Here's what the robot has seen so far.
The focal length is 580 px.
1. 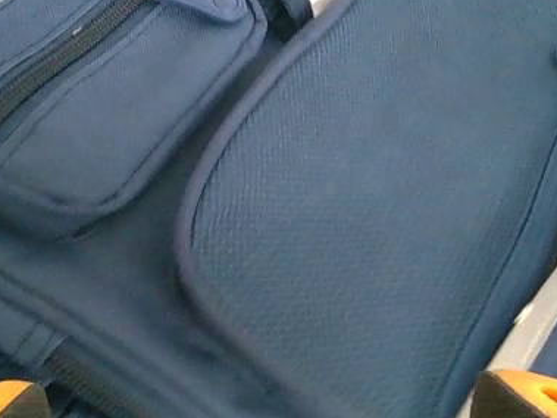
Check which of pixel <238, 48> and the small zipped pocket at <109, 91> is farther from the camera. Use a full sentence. For pixel <238, 48> versus the small zipped pocket at <109, 91>, the deeper object is pixel <238, 48>.
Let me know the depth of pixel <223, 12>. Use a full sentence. The camera is separated from pixel <223, 12> by 20.0 cm.
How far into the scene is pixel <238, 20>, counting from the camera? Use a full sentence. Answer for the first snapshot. Pixel <238, 20> lies at roughly 20.5 cm from the camera.
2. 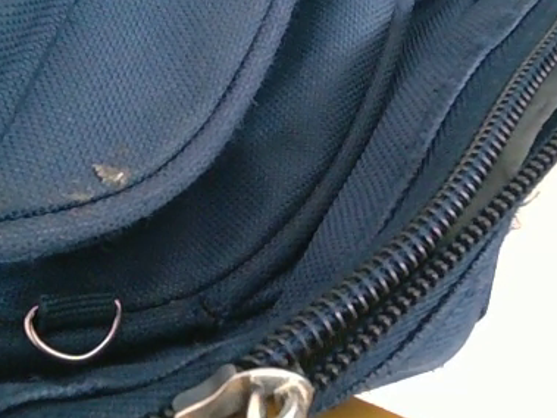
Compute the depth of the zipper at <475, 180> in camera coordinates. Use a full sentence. From the lens, the zipper at <475, 180> is about 7.8 cm away.
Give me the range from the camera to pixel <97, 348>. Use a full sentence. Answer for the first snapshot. The camera's distance to pixel <97, 348> comes out to 16.1 cm.
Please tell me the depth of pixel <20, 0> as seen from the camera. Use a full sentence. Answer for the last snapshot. In camera coordinates, pixel <20, 0> has a depth of 8.5 cm.
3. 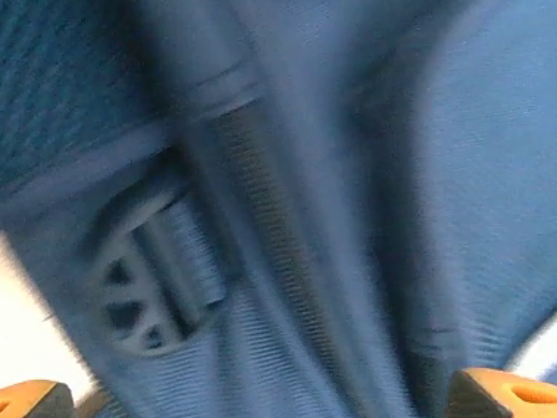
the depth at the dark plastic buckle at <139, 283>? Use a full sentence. The camera depth at the dark plastic buckle at <139, 283> is 11.4 cm.
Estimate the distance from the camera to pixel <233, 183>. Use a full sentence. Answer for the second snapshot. The camera depth at pixel <233, 183> is 10.3 cm.
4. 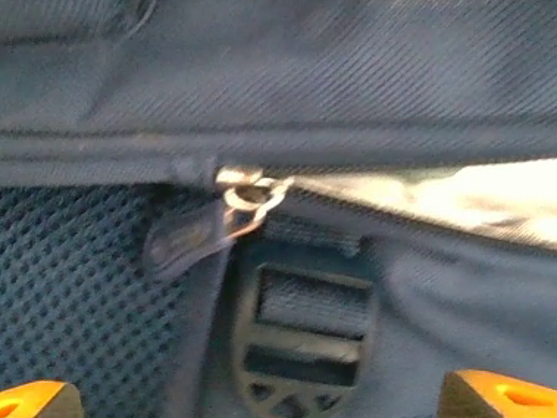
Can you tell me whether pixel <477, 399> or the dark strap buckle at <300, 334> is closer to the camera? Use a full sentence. Of pixel <477, 399> and the dark strap buckle at <300, 334>, the shallower in depth is pixel <477, 399>.
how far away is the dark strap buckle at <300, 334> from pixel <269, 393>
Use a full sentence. distance from pixel <269, 393> to the dark strap buckle at <300, 334> is roughly 1.7 cm
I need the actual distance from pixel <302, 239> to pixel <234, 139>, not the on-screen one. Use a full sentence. distance from pixel <302, 239> to pixel <234, 139> is roughly 3.7 cm
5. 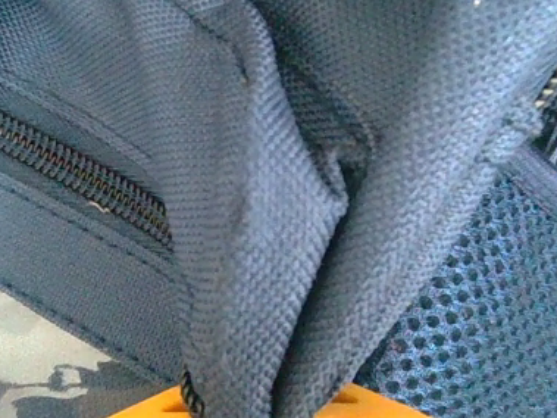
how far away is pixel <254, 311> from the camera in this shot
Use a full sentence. In camera coordinates, pixel <254, 311> has a depth of 6.8 cm.
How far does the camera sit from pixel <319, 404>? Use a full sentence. The camera sees pixel <319, 404> at a depth of 7.2 cm.
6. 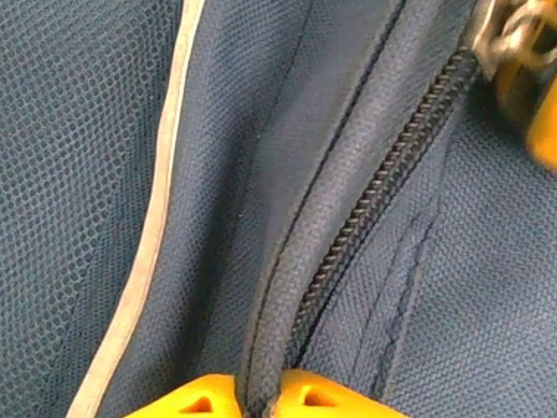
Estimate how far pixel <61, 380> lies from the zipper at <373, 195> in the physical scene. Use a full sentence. Between the zipper at <373, 195> and pixel <61, 380>, the distance is 7.5 cm.
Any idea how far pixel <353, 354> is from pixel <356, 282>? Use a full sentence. The actual distance between pixel <353, 354> and pixel <356, 282> is close to 1.2 cm.
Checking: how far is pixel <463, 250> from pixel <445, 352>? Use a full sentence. The 3D distance between pixel <463, 250> and pixel <445, 352> comes to 1.9 cm.
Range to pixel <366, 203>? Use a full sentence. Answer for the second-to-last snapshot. The camera is separated from pixel <366, 203> by 7.1 cm.
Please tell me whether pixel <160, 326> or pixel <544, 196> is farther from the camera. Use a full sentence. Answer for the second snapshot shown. Depth comparison of pixel <160, 326> and pixel <544, 196>: the farther is pixel <544, 196>.
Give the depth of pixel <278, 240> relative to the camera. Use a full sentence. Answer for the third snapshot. By my estimate, pixel <278, 240> is 12.8 cm from the camera.
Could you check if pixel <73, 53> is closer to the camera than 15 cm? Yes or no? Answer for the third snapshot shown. Yes
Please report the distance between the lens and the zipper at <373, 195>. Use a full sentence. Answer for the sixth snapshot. The photo places the zipper at <373, 195> at a depth of 8.9 cm.
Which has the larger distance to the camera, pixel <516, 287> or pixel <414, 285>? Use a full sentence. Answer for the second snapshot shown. Between pixel <414, 285> and pixel <516, 287>, the one that lies farther from the camera is pixel <516, 287>.
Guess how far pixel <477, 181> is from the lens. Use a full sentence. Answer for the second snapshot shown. From where the picture was taken, pixel <477, 181> is about 7.8 cm away.
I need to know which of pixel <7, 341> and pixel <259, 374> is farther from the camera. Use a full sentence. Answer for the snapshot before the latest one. Of pixel <7, 341> and pixel <259, 374>, the more remote from the camera is pixel <7, 341>.
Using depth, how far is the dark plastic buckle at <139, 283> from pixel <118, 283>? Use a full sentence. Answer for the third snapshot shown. The segment joining the dark plastic buckle at <139, 283> and pixel <118, 283> has a length of 0.4 cm.
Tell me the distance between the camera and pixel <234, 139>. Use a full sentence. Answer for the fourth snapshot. The distance from the camera to pixel <234, 139> is 11.5 cm.
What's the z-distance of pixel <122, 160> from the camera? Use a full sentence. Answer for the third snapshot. Pixel <122, 160> lies at roughly 11.0 cm from the camera.
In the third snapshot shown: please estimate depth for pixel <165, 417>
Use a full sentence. The camera sees pixel <165, 417> at a depth of 12.4 cm.
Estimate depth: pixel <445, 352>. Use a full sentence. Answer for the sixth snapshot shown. The camera is separated from pixel <445, 352> by 10.5 cm.
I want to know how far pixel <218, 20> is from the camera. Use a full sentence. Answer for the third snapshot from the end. The distance from the camera to pixel <218, 20> is 11.0 cm.
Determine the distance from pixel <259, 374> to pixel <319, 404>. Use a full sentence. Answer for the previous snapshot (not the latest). The estimated distance from pixel <319, 404> to pixel <259, 374> is 0.9 cm.
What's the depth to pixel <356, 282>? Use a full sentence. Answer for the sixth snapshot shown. By my estimate, pixel <356, 282> is 10.1 cm from the camera.
